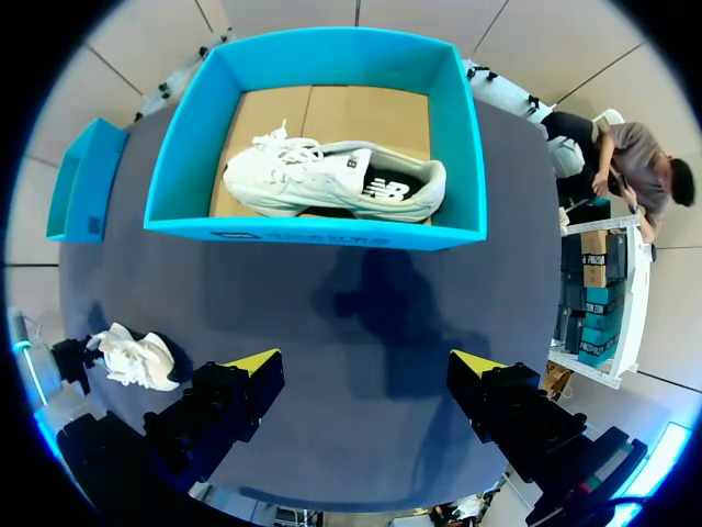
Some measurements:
Between the point at column 347, row 357 and the point at column 478, row 333, how far is it (millimeters)? Answer in a sentence.
The distance is about 219mm.
is the point at column 333, row 354 behind the point at column 373, row 243 depth-wise
Answer yes or no.
yes
How long would a straight line from the point at column 333, row 354 to the point at column 445, row 366 be (millimeters)? Answer in a sentence.
My estimate is 182mm.
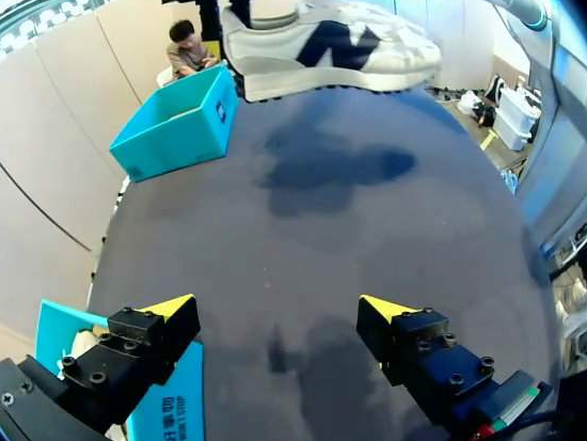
Between the point at column 266, row 46 and the point at column 187, row 73, how far is it (millimeters)? Answer in a sentence.
The distance is about 1771mm.
is the point at column 189, row 378 behind the point at column 429, row 314 depth-wise
Answer yes or no.
yes
How long would a straight line from the point at column 109, row 295 to the point at column 189, row 378 be (millimeters)? Answer in a sentence.
My estimate is 283mm.
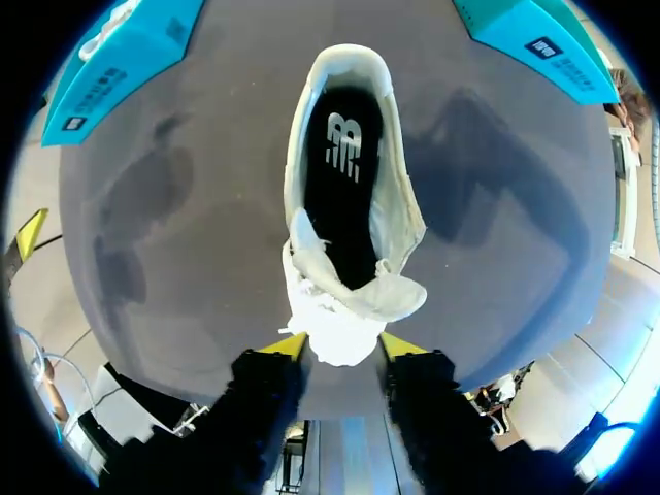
Between the point at column 431, row 287 and the point at column 357, row 406, how far is it (millimeters)? Answer in a sentence.
The distance is about 261mm.
is the point at column 357, row 406 behind the point at column 431, row 287 depth-wise
Answer yes or no.
yes
How long would a straight line from the point at column 198, row 140 to the point at column 516, row 239 be (millimeters)? Answer in a sentence.
My estimate is 438mm.
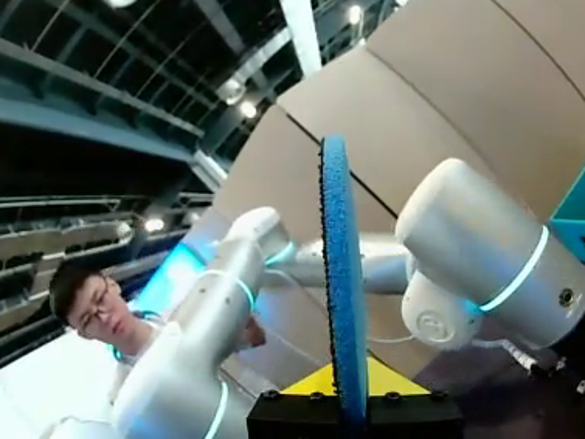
Between the point at column 253, row 179 and the point at column 422, row 171, how far is it (millimeters)? Answer in a sentence.
The distance is about 927mm.
is the point at column 253, row 179 behind the point at column 182, row 197 depth-wise
Answer yes or no.
no
How long would a straight line from the point at column 410, row 359 to the point at column 182, row 197 be (millimeters)? Answer in a sentence.
My estimate is 6712mm.
